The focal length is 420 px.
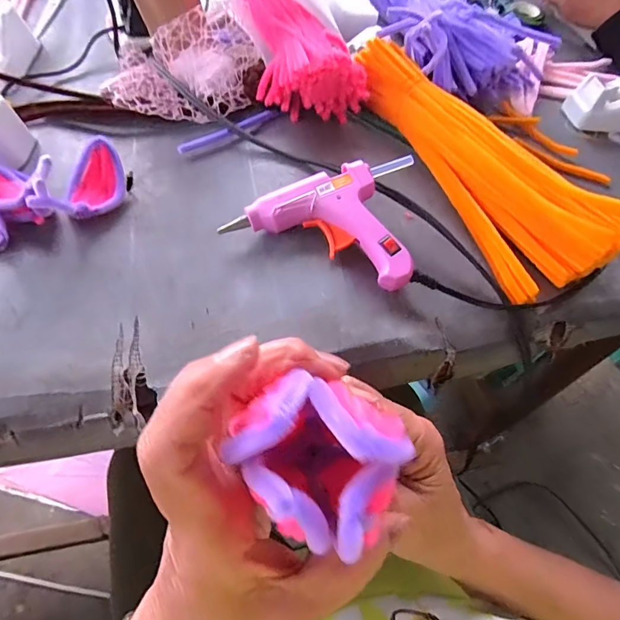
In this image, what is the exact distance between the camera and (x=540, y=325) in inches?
12.26

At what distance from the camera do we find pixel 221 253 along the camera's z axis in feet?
1.071

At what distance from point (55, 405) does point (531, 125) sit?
0.506 meters

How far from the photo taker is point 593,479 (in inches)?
38.59

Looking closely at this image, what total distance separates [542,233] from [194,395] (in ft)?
0.974

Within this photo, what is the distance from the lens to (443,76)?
44.9cm

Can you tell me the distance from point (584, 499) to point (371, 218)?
1.044 metres

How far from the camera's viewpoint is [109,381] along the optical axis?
260 millimetres

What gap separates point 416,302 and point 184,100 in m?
0.294

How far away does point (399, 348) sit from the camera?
281mm

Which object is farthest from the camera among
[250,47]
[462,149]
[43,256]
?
[250,47]

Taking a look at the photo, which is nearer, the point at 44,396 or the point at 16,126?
the point at 44,396

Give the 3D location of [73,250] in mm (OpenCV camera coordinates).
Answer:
(-176, -44, 322)

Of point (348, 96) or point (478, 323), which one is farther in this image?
point (348, 96)

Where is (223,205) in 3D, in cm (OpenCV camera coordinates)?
(-7.1, -8.6, 35.6)

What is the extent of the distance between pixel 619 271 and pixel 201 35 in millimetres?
424

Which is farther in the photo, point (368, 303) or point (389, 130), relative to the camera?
point (389, 130)

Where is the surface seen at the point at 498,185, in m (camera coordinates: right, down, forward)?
(0.152, -0.100, 0.337)

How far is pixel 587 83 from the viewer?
46.1 cm

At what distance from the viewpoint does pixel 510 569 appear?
10.31 inches

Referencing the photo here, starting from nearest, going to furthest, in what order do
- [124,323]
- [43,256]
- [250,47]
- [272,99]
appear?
[124,323], [43,256], [272,99], [250,47]

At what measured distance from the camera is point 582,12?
0.578 metres

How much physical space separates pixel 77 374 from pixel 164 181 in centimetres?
19.0
